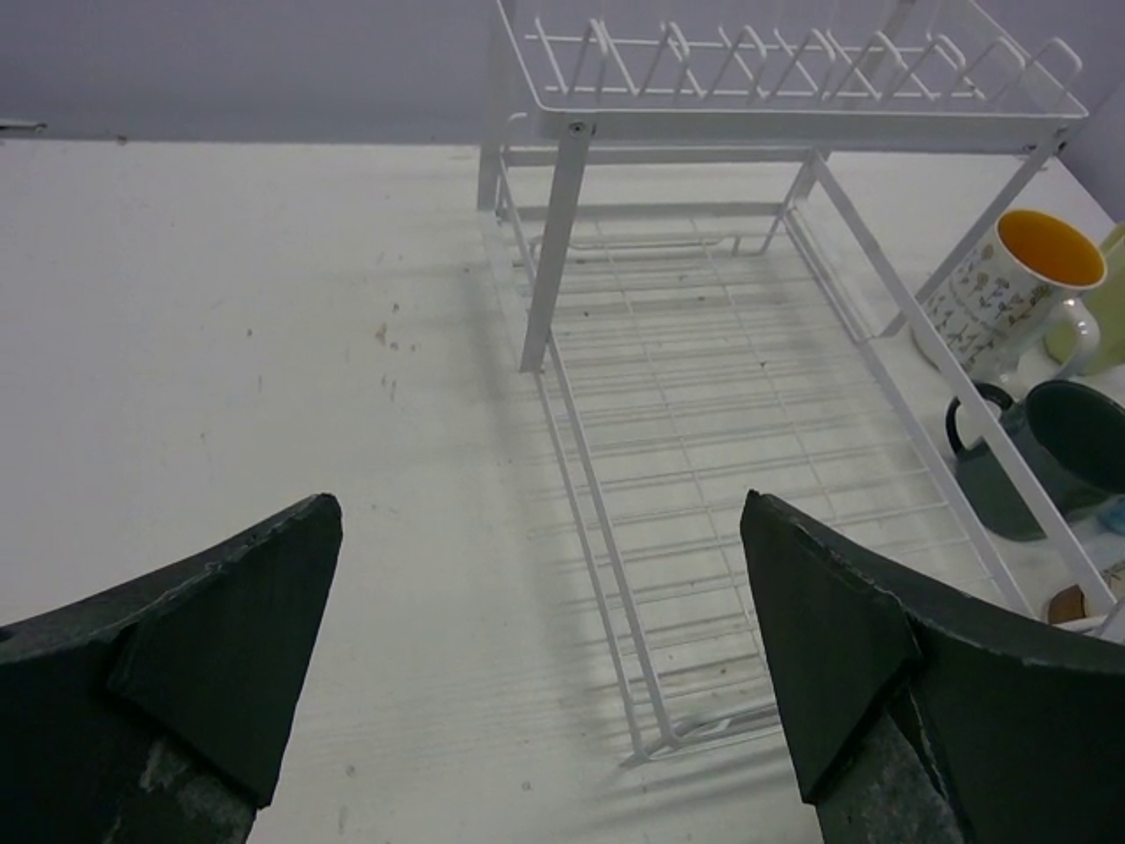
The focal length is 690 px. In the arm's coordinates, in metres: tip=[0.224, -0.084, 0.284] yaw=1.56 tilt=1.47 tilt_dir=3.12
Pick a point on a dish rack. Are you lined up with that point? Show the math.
Dish rack: at (700, 359)
Where the gripper would land if lowered vertically: (481, 767)
Gap right in the image ~ 0.154 m
Gap up in the image ~ 0.302 m
Image right, in the arm's axes = (cos(yaw), sin(yaw)) = (cos(1.56), sin(1.56)) = (0.011, 1.000)
Image up, in the arm's axes = (-sin(yaw), cos(yaw)) = (-1.000, 0.011)
Move = gap right * image right + gap up * image up = 0.154 * (0.011, 1.000) + 0.302 * (-1.000, 0.011) = (-0.300, 0.157) m
Target = tip + move = (0.224, -0.084) + (-0.300, 0.157) = (-0.076, 0.073) m
Length of the move = sqrt((-0.300)**2 + 0.157**2) = 0.339 m
Lined up (within 0.02 m)? 0.339 >= 0.02, so no
